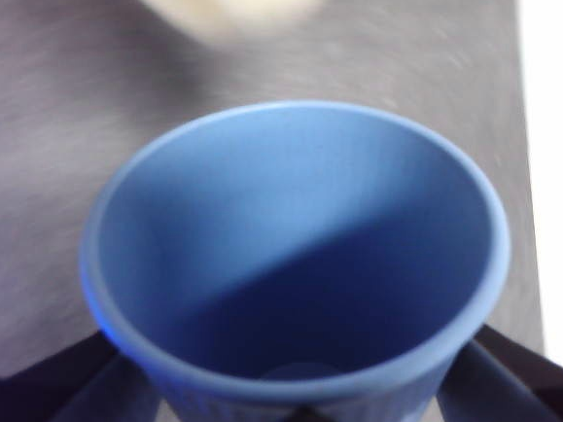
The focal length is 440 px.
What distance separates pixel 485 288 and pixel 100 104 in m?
0.181

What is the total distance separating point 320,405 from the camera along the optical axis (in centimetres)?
6.0

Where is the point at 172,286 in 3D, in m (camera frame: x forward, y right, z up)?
(0.107, -0.026, -0.018)

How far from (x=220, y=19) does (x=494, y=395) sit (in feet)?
0.732

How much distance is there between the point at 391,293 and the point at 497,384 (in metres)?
0.038

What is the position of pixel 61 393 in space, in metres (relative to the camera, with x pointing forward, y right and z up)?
(0.073, -0.036, -0.030)

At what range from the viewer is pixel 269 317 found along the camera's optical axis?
0.469 ft

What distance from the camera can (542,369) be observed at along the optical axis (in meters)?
0.085

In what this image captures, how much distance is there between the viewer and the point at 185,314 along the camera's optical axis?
11.4 cm

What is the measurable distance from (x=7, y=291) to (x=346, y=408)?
0.536 ft

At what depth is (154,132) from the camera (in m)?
0.218

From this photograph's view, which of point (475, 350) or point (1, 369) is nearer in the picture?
point (475, 350)

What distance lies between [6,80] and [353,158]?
14.2 centimetres

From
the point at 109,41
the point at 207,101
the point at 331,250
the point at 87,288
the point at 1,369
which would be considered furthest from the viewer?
the point at 207,101

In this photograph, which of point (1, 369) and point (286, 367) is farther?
point (1, 369)

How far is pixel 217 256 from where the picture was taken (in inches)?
4.74

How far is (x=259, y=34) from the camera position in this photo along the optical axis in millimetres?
263

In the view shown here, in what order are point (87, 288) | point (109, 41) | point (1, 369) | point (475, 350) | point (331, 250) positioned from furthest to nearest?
point (109, 41) > point (1, 369) > point (331, 250) > point (475, 350) > point (87, 288)

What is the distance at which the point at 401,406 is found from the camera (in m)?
0.069

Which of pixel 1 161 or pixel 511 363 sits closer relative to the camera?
pixel 511 363

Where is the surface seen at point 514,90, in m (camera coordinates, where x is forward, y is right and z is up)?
(0.614, 0.331, 0.171)

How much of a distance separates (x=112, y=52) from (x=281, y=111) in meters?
0.129

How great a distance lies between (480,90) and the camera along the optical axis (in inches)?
20.71
